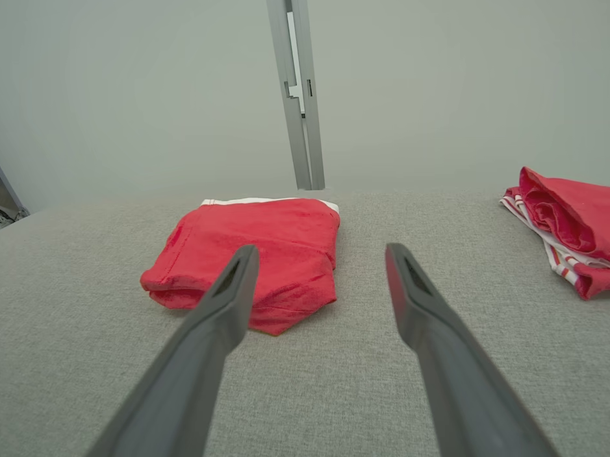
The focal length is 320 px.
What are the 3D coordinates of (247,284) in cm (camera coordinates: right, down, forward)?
(-1.7, 1.7, 9.5)

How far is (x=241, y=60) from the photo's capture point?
2.393ft

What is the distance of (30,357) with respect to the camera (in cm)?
27.5

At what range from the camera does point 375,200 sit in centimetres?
44.5

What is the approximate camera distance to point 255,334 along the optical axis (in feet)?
0.85

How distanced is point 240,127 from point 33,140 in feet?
2.22

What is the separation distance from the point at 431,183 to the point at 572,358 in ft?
2.06

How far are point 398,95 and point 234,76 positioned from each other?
0.38m

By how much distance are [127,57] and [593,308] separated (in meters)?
0.97

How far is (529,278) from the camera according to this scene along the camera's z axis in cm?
27.3

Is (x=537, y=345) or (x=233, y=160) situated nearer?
(x=537, y=345)

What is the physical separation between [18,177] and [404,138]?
1.22m

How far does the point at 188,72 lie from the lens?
0.77 meters

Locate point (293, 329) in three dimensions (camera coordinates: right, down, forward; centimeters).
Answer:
(-0.9, 8.1, 25.8)

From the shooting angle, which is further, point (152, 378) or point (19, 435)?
point (19, 435)

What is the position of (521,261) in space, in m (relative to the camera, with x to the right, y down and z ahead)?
(0.201, 0.031, 0.292)

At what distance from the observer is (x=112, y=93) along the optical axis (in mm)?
831

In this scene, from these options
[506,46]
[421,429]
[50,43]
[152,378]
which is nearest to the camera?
[152,378]

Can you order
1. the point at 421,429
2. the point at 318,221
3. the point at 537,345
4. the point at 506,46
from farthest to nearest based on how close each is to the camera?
1. the point at 506,46
2. the point at 318,221
3. the point at 537,345
4. the point at 421,429

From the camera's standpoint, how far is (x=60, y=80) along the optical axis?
83.9 cm

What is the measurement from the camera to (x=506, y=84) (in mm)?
648

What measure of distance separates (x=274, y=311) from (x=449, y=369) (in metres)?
0.19

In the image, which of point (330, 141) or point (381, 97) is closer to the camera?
point (381, 97)
